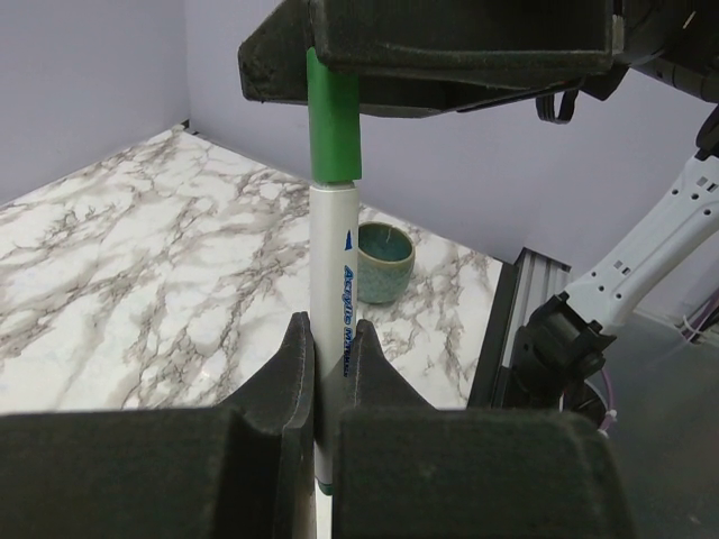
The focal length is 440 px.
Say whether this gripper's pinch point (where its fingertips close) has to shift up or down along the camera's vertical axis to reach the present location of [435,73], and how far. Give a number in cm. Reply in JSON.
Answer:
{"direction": "up", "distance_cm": 6.3}

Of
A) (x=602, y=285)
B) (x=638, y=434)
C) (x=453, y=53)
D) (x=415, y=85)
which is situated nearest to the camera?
(x=453, y=53)

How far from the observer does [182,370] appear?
0.498 m

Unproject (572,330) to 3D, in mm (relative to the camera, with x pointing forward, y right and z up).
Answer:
(483, 231, -62)

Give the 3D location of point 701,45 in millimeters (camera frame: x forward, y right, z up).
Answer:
(199, 155, 105)

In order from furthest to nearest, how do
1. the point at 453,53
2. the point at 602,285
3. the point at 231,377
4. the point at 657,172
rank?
1. the point at 657,172
2. the point at 231,377
3. the point at 602,285
4. the point at 453,53

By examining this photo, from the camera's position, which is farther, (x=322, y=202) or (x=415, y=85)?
(x=415, y=85)

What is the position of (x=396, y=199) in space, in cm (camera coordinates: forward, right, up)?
(86.4, 6.6, 14.8)

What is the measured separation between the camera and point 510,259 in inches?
33.26

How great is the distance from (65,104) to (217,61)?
29.1cm

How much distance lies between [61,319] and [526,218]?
721 mm

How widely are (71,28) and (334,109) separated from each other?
0.747 metres

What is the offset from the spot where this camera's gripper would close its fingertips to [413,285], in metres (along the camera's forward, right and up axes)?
(0.542, 0.087, 0.002)

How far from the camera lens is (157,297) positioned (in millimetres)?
568

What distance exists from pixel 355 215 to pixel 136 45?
2.737ft

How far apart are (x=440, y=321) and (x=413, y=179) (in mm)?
307

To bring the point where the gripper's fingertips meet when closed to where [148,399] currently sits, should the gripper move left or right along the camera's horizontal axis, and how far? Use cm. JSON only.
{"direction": "left", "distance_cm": 22.1}

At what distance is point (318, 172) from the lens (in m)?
0.104

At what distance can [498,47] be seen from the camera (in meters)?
0.101

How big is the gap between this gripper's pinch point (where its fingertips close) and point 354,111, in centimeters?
7.4

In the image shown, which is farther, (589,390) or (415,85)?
(589,390)

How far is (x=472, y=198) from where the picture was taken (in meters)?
0.804

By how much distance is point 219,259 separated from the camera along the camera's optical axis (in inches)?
25.25

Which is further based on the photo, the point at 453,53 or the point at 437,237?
the point at 437,237

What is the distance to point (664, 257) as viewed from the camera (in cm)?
43.1

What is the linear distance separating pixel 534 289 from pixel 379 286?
308 mm

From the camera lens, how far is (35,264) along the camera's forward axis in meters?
0.564
